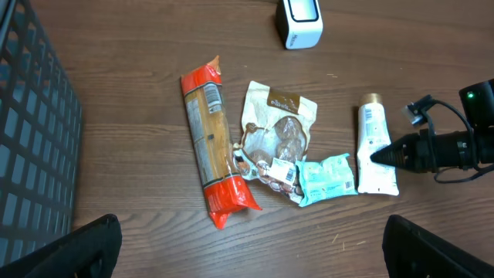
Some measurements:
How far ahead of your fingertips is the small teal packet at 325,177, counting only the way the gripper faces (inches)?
12.2 inches
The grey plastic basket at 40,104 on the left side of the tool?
yep
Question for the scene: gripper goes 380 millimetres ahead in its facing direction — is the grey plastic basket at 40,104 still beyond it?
nope
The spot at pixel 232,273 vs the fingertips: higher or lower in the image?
lower
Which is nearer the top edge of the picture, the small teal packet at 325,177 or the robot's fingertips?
the small teal packet at 325,177
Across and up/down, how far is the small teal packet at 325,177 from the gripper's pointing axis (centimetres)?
14.1 centimetres right; 19.1 centimetres down
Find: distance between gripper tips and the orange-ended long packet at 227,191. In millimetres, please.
300 millimetres
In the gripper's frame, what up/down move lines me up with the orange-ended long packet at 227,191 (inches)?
6.8 inches down
